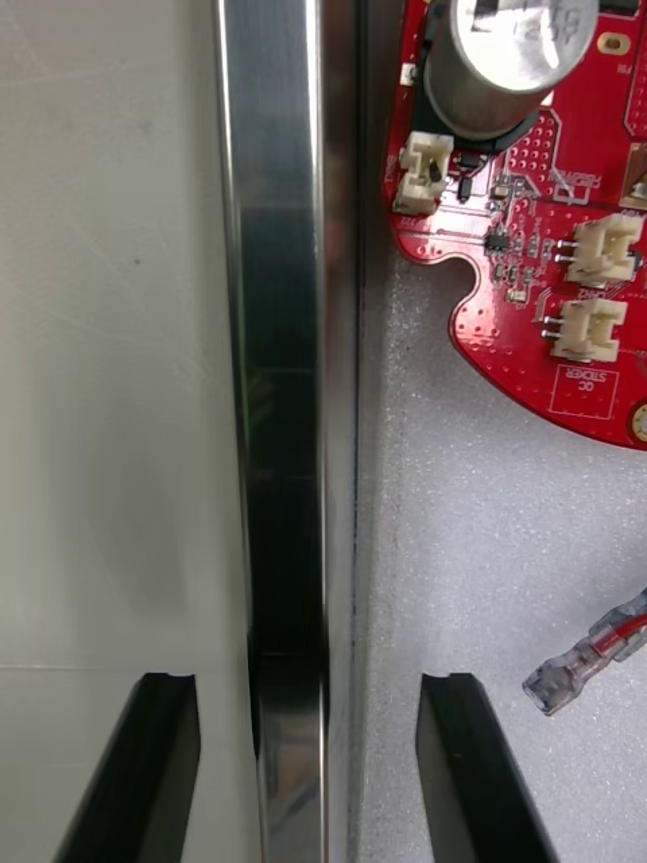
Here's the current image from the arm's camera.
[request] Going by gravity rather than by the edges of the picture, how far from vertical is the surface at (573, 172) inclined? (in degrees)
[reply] 78
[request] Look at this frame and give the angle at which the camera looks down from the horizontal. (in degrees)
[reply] 72
